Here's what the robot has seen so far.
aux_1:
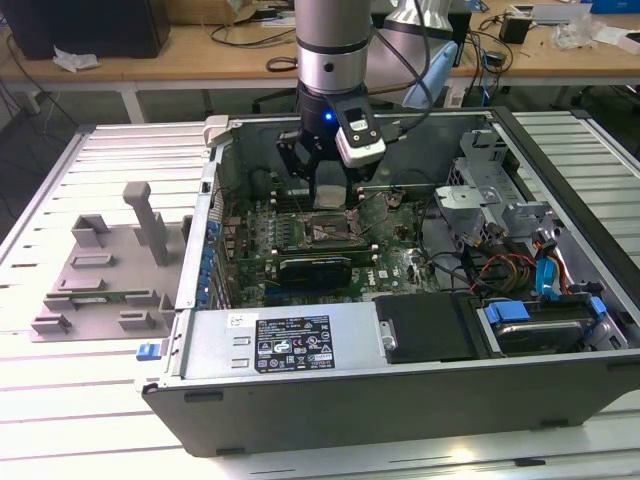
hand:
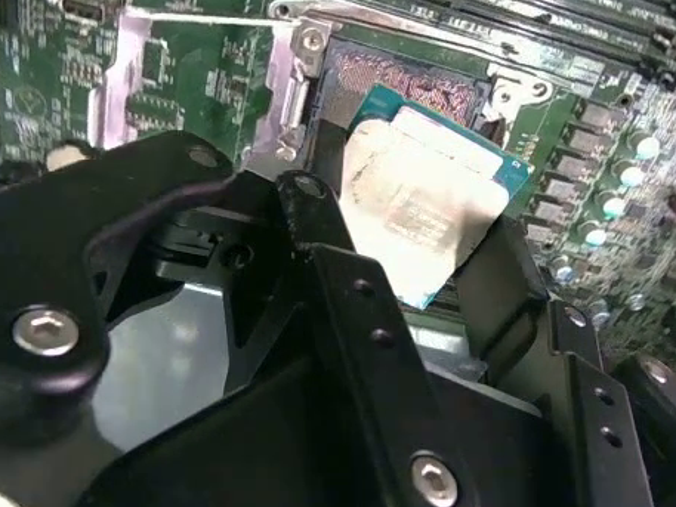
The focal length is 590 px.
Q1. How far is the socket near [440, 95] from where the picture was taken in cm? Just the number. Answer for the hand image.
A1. 20.6

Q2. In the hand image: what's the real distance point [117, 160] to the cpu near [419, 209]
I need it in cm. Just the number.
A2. 7.9

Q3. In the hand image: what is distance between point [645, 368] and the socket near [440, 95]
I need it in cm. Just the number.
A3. 12.5

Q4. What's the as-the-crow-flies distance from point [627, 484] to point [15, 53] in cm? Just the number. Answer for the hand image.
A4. 23.0

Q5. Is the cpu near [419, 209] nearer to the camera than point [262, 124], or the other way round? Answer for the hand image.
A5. cpu near [419, 209]

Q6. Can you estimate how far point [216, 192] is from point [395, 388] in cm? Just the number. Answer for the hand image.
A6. 5.4

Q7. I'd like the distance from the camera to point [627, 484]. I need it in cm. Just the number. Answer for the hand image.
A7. 7.9

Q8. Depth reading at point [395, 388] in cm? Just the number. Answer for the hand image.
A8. 7.4

